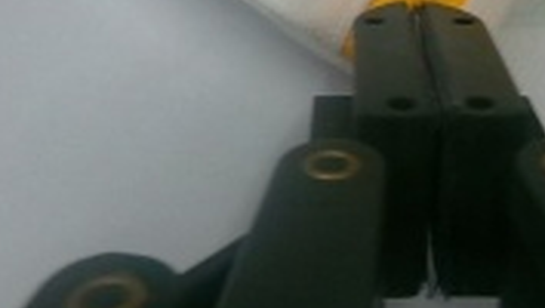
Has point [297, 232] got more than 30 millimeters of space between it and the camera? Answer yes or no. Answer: Yes
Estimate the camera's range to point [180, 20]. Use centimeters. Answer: 13.5 centimeters
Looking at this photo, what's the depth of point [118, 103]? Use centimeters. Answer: 13.1 centimeters
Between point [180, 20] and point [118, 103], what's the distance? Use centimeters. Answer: 2.0 centimeters
